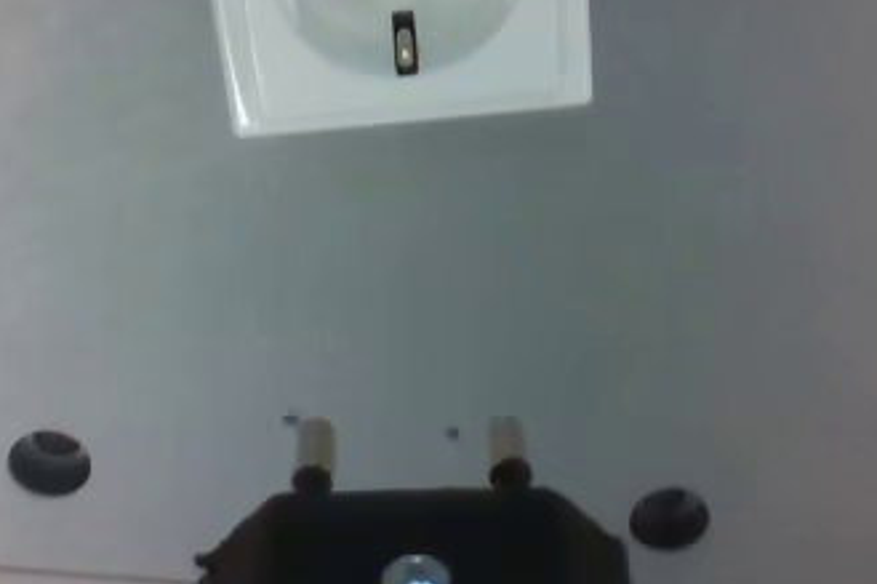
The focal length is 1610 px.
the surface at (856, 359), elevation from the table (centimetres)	0
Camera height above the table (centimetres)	29
